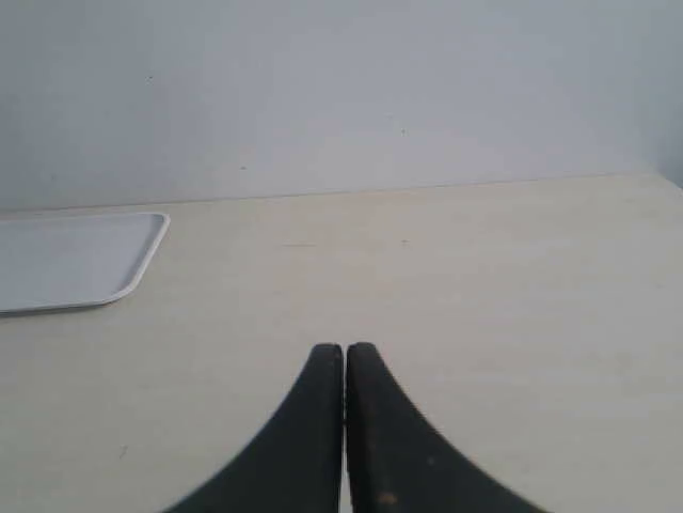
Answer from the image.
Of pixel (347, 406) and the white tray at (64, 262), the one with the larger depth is the white tray at (64, 262).
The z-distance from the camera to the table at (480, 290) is 19.2 in.
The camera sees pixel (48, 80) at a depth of 24.1 in.
